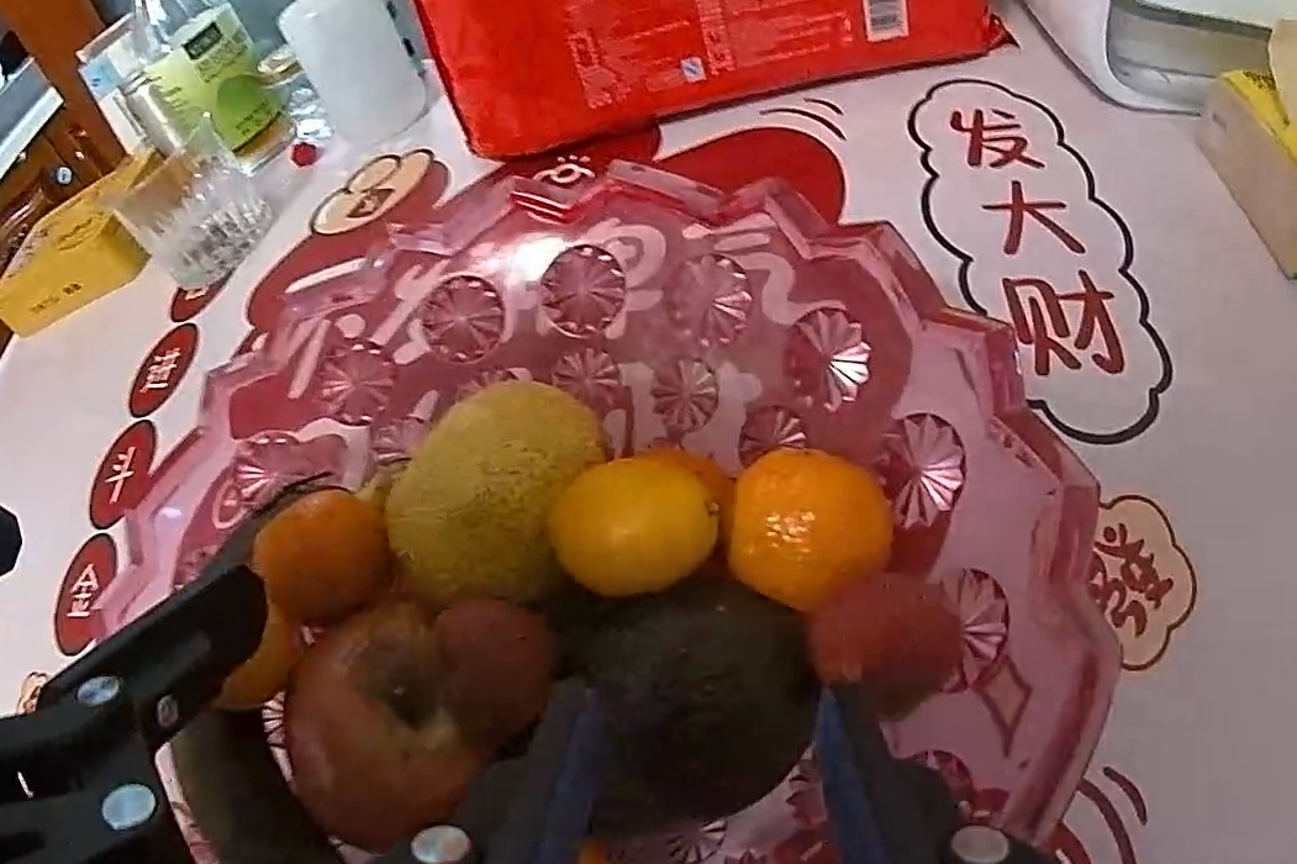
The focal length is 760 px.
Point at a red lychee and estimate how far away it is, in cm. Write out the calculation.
Position in the image: (884, 636)
Endpoints: (827, 681), (950, 603)
Apparent size = √((950 − 827)² + (681 − 603)²) = 146 px
True size ≈ 3.1 cm
Distance = focal length × true size / apparent size = 760 × 3.1 / 146 = 16.1 cm
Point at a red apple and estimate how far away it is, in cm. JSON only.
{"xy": [383, 716], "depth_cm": 16.1}
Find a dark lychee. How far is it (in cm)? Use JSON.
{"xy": [493, 657], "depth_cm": 15.8}
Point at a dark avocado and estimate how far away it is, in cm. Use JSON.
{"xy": [690, 680], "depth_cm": 15.5}
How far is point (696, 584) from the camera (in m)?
0.17
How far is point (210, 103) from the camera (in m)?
0.36
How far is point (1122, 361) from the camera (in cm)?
24.0
